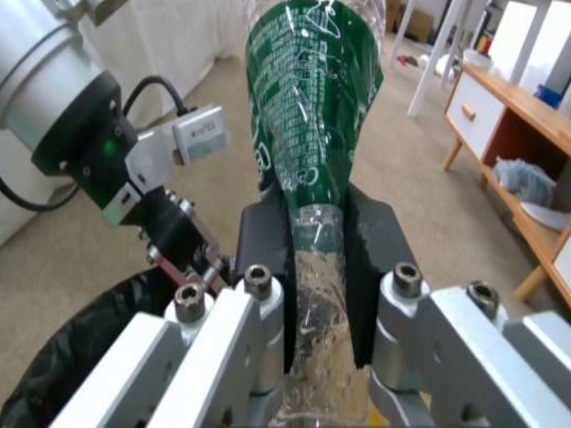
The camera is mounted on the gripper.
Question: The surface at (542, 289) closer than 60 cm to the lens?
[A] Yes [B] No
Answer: B

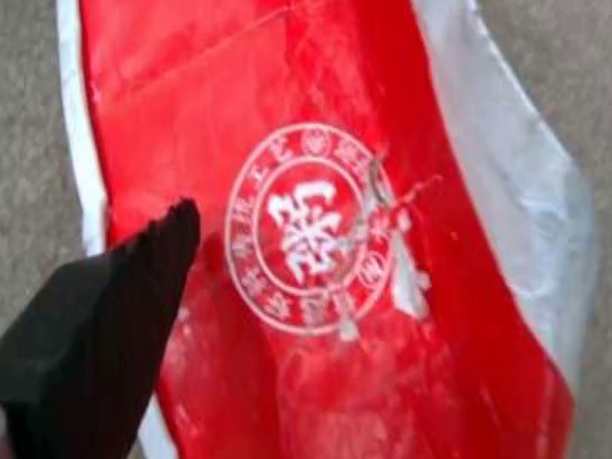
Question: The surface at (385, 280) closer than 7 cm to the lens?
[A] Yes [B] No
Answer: B

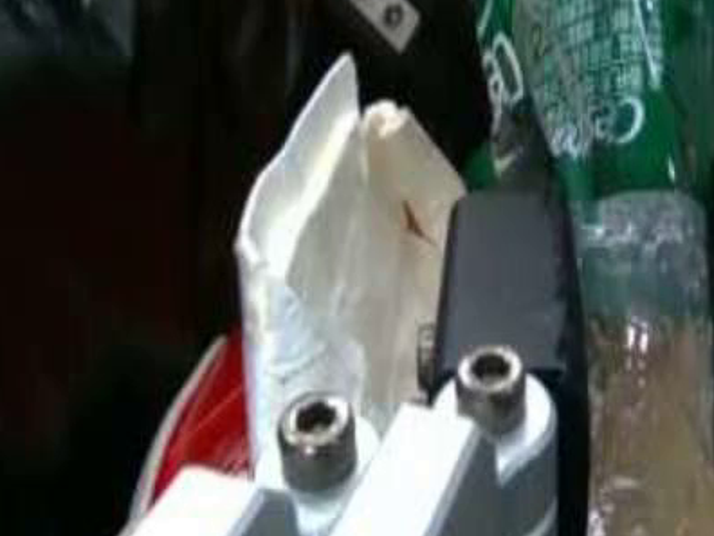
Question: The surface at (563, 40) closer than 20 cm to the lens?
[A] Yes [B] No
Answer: A

